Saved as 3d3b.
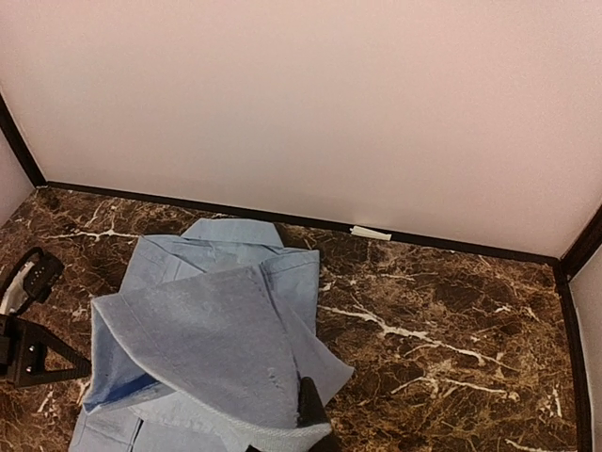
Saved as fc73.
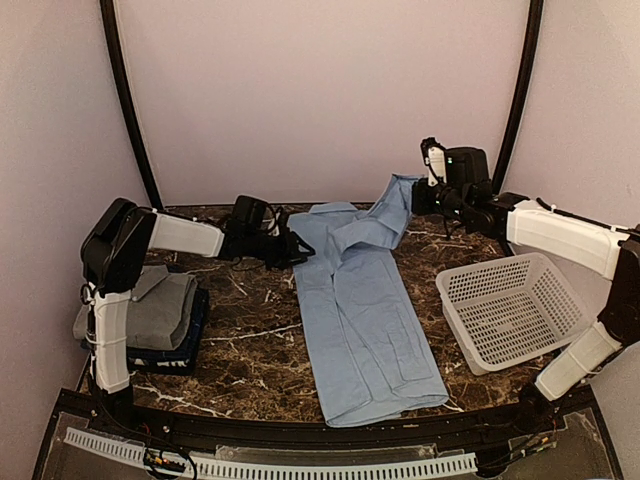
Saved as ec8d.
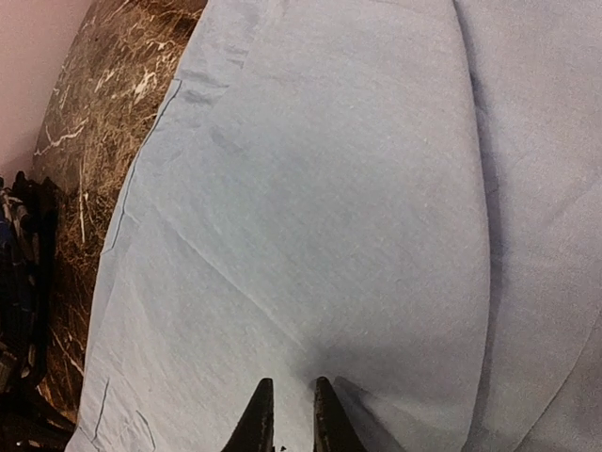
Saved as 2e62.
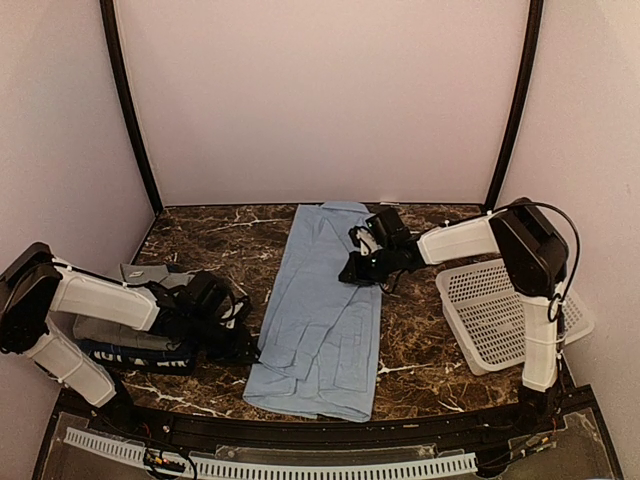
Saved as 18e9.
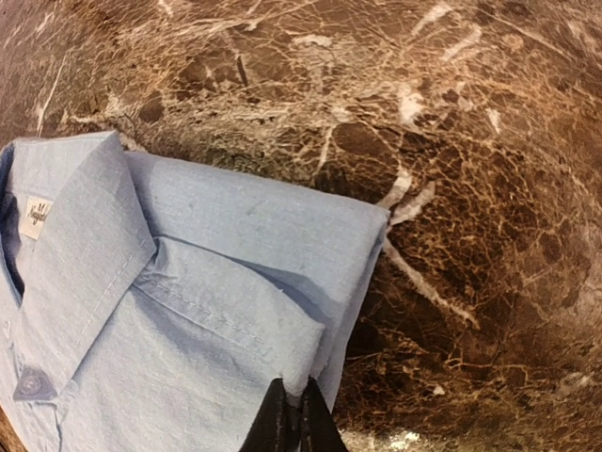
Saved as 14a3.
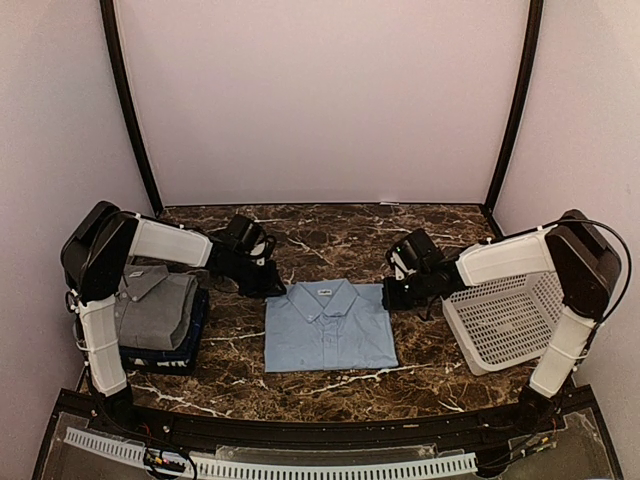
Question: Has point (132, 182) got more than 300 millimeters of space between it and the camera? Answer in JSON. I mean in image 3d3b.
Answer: {"estimate": true}

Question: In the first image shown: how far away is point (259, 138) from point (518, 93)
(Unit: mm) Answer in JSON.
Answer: {"estimate_mm": 349}

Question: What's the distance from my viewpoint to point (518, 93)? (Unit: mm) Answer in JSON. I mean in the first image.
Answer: {"estimate_mm": 292}

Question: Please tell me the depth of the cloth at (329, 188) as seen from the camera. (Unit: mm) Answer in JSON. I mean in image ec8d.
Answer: {"estimate_mm": 111}

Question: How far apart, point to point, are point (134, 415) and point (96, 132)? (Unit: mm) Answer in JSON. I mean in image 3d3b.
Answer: {"estimate_mm": 482}

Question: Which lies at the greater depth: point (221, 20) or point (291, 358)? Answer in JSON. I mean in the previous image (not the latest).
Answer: {"estimate": "point (221, 20)"}

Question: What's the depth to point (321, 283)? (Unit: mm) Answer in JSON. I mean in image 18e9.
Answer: {"estimate_mm": 91}

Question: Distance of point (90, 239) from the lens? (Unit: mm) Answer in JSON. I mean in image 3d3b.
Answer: {"estimate_mm": 498}

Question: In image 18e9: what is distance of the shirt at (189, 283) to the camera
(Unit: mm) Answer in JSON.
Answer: {"estimate_mm": 102}

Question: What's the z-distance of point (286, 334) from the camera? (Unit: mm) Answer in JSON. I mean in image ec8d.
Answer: {"estimate_mm": 114}

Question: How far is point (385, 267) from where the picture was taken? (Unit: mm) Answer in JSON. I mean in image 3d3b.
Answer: {"estimate_mm": 433}

